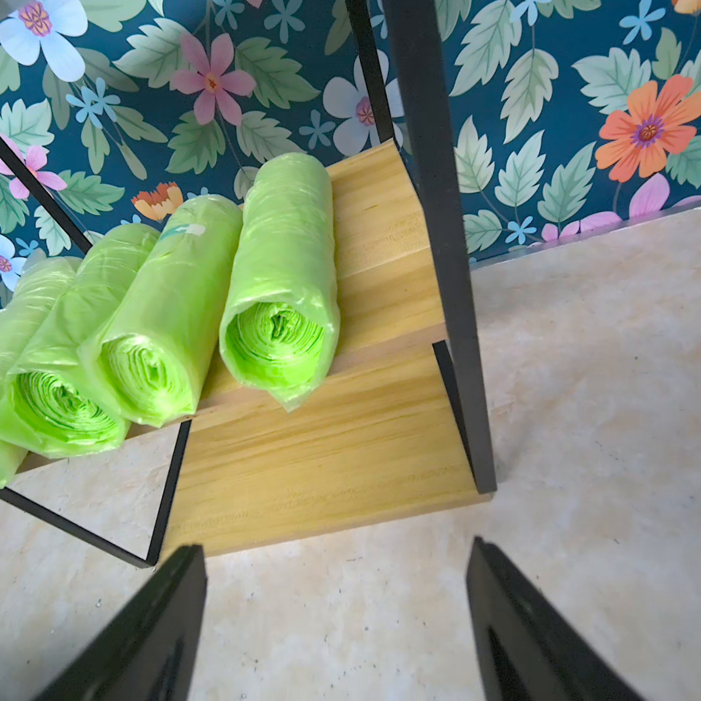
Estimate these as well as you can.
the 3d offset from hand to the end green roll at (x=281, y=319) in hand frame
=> Left: 0.8 inches, then up: 0.8 inches, then forward: 3.6 inches.
